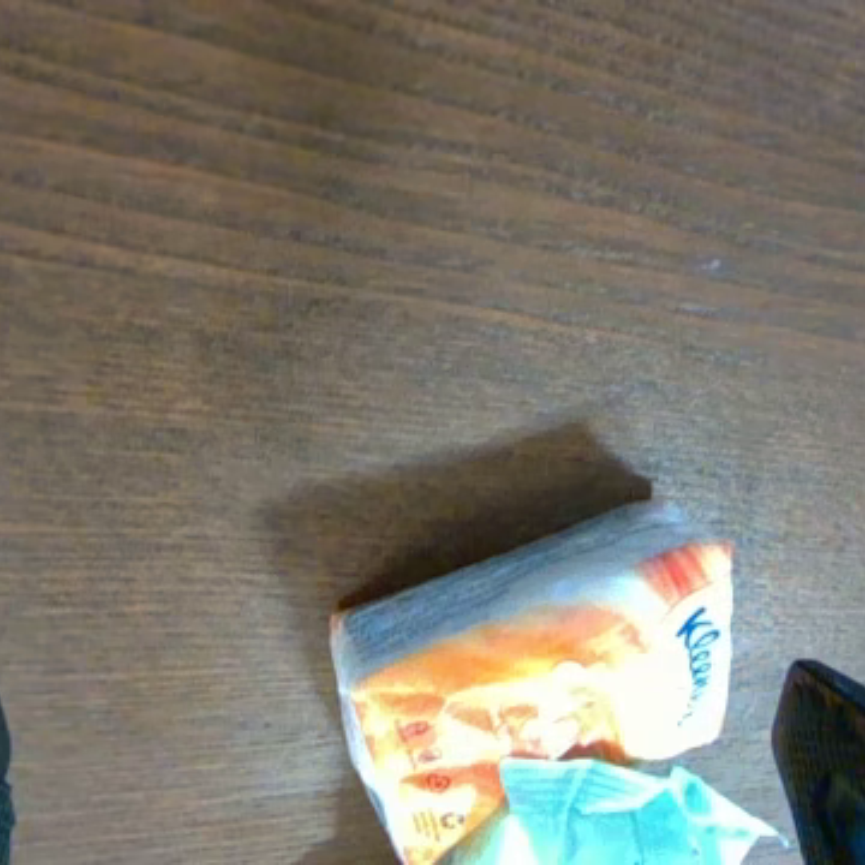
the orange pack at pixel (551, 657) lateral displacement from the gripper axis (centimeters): 3 to the right
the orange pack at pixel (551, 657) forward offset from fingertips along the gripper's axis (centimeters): 4
